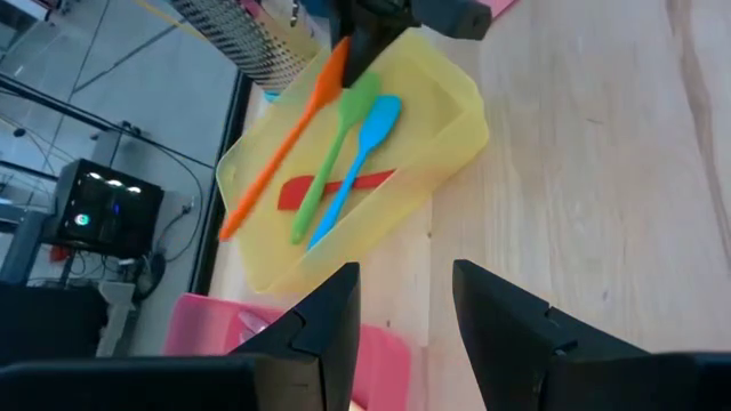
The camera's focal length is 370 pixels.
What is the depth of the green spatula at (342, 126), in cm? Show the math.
True size ≈ 17.6 cm
Edge pixels: (294, 220), (370, 73)
Size in the image = √((370 - 294)² + (220 - 73)²) = 165 px
Depth = focal length × true size / size in the image = 370 × 17.6 / 165 = 39.5 cm
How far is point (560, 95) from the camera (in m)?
0.298
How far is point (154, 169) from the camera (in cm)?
246.3
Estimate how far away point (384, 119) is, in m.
0.382
